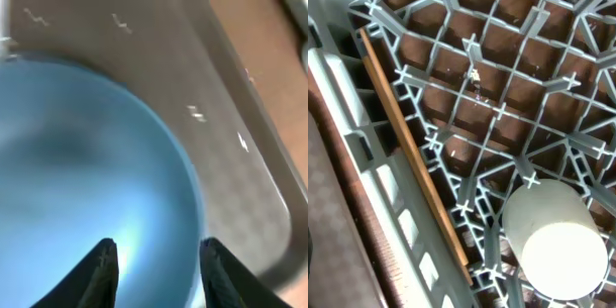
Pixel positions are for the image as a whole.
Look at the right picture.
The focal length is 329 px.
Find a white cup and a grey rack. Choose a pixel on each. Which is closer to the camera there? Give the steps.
White cup: pixel (556, 241), depth ~ 22.0 cm
Grey rack: pixel (551, 65), depth ~ 31.7 cm
Compare the depths: 22.0 < 31.7
Closer: white cup
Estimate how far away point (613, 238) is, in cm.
30.8
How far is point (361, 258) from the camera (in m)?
0.34
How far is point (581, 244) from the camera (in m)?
0.22
